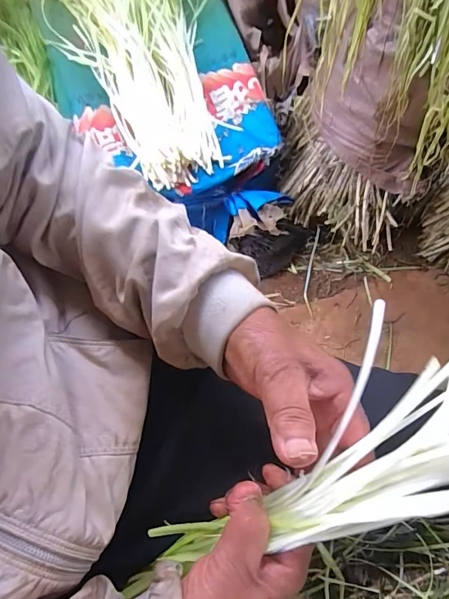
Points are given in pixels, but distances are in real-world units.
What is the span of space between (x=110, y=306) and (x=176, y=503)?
0.198 meters

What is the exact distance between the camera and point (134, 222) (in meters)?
0.314

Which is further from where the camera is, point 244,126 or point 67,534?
point 244,126

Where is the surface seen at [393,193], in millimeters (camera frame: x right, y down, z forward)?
(317, -187, 746)

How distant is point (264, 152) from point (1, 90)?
0.540m

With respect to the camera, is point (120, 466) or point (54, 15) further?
point (54, 15)

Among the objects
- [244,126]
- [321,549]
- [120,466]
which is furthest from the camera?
[244,126]

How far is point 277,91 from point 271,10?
0.202 m

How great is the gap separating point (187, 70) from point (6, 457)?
2.553 feet

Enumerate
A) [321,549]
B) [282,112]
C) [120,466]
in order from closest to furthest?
[120,466] → [321,549] → [282,112]

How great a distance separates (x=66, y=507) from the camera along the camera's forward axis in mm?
259

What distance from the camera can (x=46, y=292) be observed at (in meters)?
0.356

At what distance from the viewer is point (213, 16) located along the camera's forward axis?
907 mm

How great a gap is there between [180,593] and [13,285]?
0.763 ft

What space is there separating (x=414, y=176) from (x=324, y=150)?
0.564ft

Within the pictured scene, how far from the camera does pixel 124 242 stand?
0.313 metres

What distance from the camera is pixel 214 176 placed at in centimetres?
77.0

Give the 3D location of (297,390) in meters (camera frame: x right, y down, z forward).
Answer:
(0.047, 0.058, 0.240)

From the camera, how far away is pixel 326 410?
10.48 inches

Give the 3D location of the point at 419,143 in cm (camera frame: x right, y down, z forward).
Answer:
(32.1, -24.3, 66.6)

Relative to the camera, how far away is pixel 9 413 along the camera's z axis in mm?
260

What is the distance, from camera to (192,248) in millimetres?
299

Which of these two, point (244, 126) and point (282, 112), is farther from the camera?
point (282, 112)
